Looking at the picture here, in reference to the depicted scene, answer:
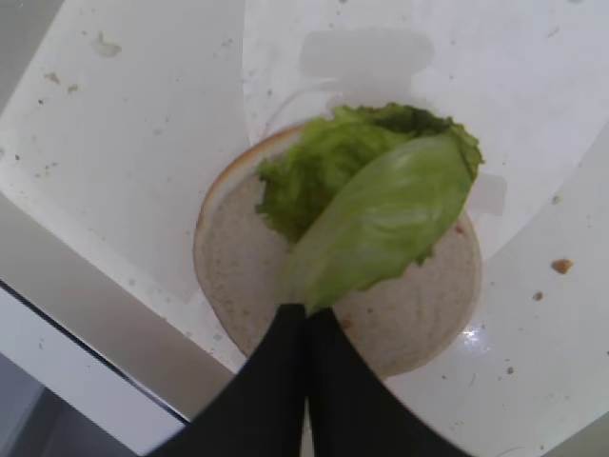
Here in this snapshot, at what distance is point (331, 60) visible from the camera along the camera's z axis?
144 millimetres

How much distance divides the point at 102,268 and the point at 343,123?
0.110 meters

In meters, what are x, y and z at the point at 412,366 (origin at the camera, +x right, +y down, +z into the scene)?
(0.036, 0.052, 0.161)

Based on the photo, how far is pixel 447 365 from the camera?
0.172 meters

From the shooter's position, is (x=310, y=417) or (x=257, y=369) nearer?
(x=257, y=369)

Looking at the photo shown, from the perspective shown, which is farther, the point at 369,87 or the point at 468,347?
the point at 468,347

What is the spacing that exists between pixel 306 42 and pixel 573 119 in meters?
0.083

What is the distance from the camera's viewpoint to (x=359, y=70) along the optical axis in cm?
14.3

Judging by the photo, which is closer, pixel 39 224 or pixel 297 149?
pixel 297 149

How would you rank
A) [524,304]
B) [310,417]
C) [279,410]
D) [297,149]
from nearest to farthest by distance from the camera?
[279,410], [310,417], [297,149], [524,304]

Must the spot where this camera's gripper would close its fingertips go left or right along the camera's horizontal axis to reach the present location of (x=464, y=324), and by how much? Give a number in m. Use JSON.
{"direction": "right", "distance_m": 0.052}

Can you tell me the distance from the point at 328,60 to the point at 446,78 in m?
0.036

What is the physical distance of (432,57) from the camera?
0.140 m

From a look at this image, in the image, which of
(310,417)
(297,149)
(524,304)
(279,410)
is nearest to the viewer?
(279,410)

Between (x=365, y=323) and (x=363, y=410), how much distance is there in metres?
0.084

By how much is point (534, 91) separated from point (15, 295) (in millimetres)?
179

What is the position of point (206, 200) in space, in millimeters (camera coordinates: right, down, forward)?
(-32, -4, 150)

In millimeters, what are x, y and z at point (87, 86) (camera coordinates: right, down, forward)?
(-74, -43, 157)

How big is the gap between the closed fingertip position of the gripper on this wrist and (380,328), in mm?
45

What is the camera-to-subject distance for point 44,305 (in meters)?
0.161

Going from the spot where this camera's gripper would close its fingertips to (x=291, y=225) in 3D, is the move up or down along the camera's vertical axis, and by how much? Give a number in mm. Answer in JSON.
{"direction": "up", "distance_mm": 30}

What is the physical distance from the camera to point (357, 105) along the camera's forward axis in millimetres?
146

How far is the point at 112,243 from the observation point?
0.573ft

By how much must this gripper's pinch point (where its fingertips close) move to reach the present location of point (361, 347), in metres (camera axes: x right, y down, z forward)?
(0.019, 0.013, 0.040)

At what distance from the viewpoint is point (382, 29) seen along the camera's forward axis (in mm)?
139

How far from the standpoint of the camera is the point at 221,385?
0.598 ft
